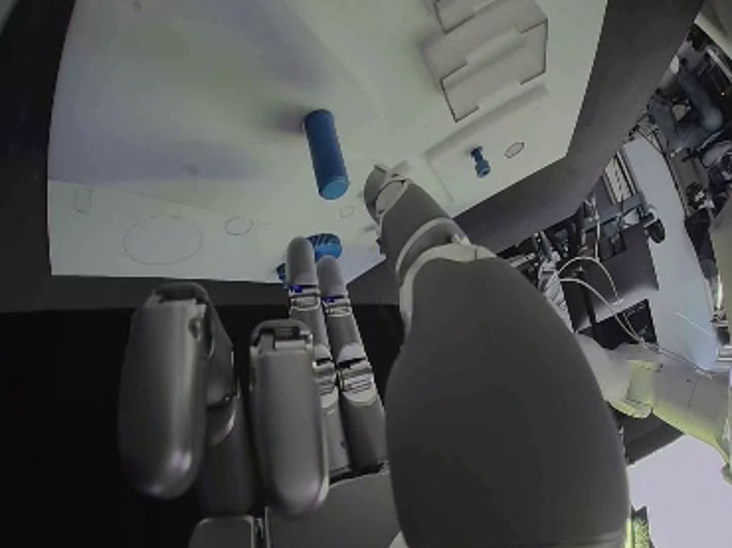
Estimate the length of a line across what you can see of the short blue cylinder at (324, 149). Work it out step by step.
Real size ≈ 4.2 cm
Edge pixels: (317, 112), (335, 197)
Apparent size = √((335 − 317)² + (197 − 112)²) = 87 px
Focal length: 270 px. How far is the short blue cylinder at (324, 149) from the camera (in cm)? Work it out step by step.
Depth = focal length × real size / apparent size = 270 × 4.2 / 87 = 13.0 cm
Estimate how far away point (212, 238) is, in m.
0.186
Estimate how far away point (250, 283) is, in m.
0.308
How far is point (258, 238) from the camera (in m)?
0.217
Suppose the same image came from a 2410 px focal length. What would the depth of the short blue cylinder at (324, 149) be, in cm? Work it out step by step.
Depth = focal length × real size / apparent size = 2410 × 4.2 / 87 = 116.3 cm
